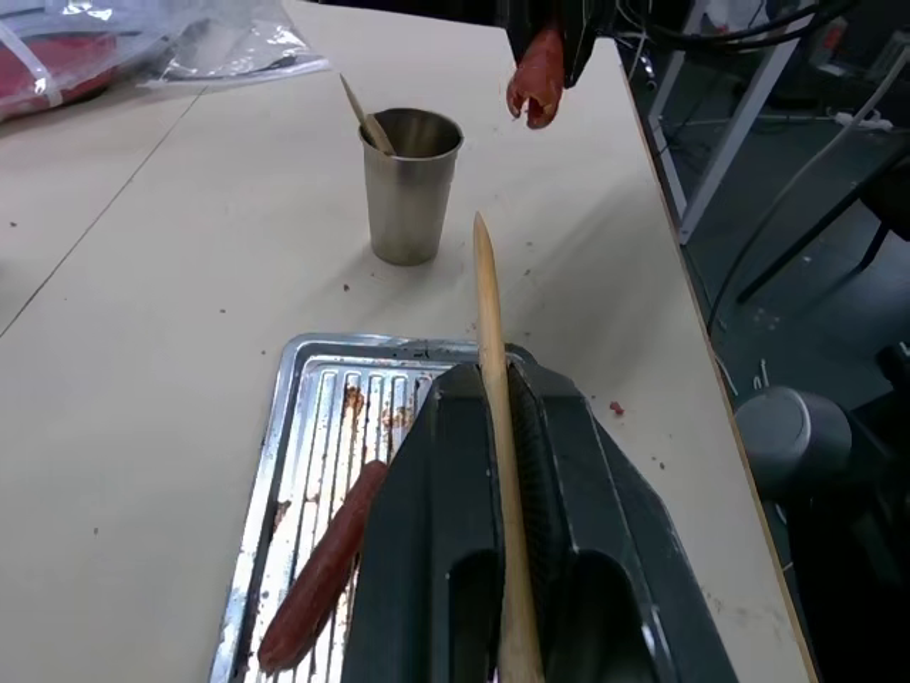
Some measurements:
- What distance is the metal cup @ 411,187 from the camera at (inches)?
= 12.8
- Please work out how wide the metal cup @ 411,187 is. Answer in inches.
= 2.0
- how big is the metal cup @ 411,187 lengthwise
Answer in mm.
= 97
